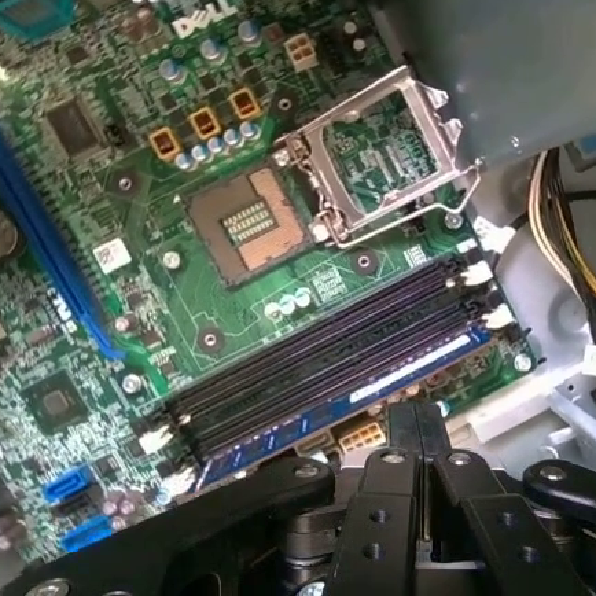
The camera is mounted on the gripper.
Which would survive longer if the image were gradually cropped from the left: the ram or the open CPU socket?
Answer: the ram
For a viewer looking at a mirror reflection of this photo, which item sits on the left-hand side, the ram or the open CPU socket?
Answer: the ram
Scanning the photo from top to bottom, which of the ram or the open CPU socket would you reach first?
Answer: the open CPU socket
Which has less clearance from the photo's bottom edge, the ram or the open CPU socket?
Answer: the ram
